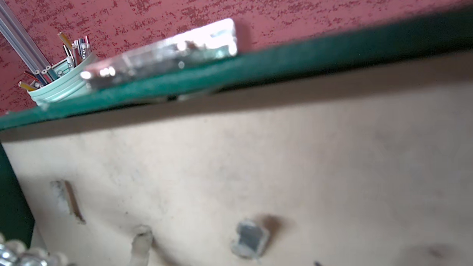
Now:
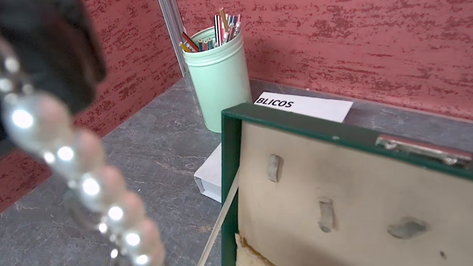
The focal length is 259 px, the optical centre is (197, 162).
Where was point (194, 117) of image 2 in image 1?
hidden
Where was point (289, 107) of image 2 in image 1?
hidden
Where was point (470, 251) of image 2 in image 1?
[358, 245]
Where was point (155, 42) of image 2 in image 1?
[26, 97]
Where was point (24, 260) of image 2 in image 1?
out of view
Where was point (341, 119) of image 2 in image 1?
hidden
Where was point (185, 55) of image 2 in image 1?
[31, 95]
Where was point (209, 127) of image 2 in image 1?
hidden
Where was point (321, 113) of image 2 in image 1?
hidden
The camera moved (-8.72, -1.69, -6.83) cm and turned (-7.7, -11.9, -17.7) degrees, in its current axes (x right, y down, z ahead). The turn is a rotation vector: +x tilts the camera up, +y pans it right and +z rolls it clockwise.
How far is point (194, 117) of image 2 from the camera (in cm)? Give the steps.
Match in image 1: hidden, so can't triangulate
Depth: about 58.0 cm
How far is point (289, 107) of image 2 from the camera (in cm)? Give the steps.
Match in image 1: hidden, so can't triangulate
Depth: about 43.6 cm
